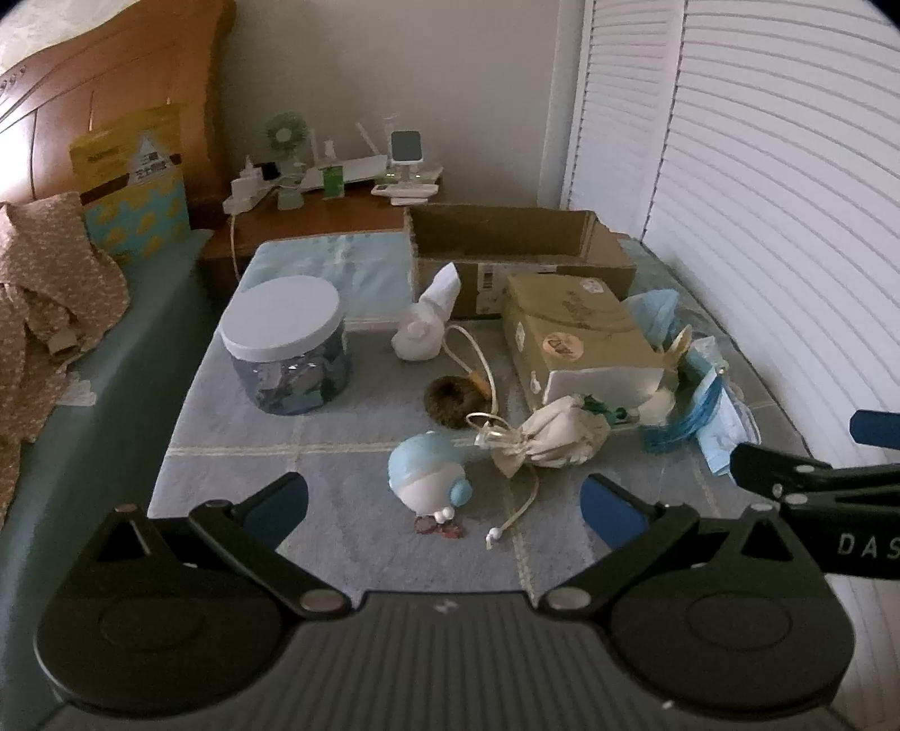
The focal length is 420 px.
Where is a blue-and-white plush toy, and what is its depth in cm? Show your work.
Position in the image: (426, 475)
Opposite edges: (398, 445), (461, 505)
Size in the image = √((461 - 398)² + (505 - 445)²) = 87 px
True size ≈ 5.2 cm
Distance from the camera = focal length · true size / size in the image = 420 · 5.2 / 87 = 25.1 cm
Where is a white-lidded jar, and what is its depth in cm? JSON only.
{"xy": [282, 328], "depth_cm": 28.4}
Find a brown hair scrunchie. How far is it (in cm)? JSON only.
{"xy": [451, 397], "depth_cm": 32.9}
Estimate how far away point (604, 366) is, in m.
0.28
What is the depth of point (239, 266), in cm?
68.8
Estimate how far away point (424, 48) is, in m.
0.77
